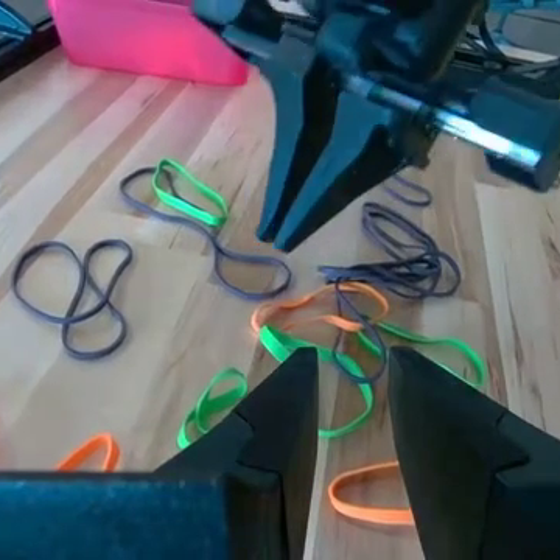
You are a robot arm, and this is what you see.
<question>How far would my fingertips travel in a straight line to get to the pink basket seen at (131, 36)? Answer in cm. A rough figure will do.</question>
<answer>44 centimetres</answer>
